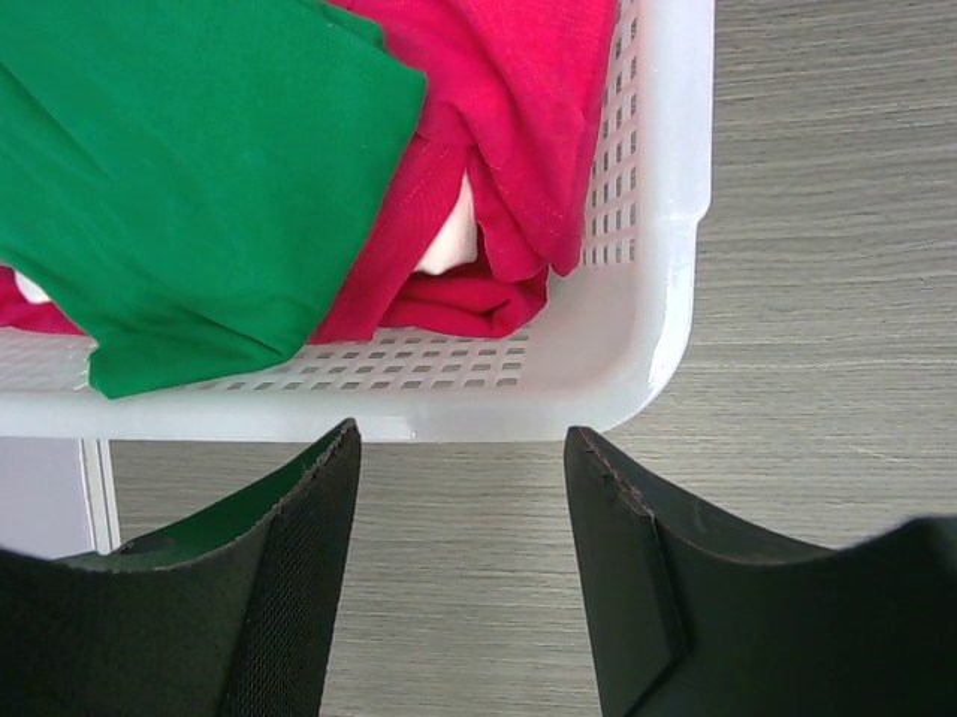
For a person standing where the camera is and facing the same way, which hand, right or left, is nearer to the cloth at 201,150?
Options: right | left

left

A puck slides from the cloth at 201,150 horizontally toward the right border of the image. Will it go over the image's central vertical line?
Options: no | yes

yes

